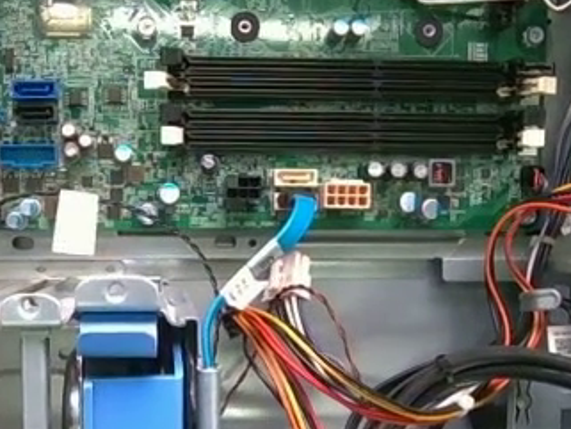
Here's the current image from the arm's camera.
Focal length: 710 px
<question>How long would a straight line from pixel <417, 36> to pixel <312, 93> be, in cm? Round it.</question>
<answer>5</answer>
<question>What is the true 3D distance from pixel <68, 114> to pixel <539, 223>, in cm? Round it.</question>
<answer>20</answer>
<question>Estimate the distance between the camera and pixel <312, 93>. (Unit: cm) Round it.</question>
<answer>29</answer>
<question>How far does the camera sit from pixel <251, 130>, in cm? Round it.</question>
<answer>29</answer>
<question>Along the viewing direction, how far away is pixel <68, 114>, in cm? Round it.</question>
<answer>28</answer>
<question>How far apart, point to point, are pixel <251, 130> and pixel <554, 235>, in cm? Round it.</question>
<answer>13</answer>
<question>Are the camera and pixel <417, 36> less than 21 cm apart?</question>
<answer>nope</answer>
<question>Can you tell if pixel <554, 235> is more than 15 cm away from the camera?</question>
<answer>yep</answer>
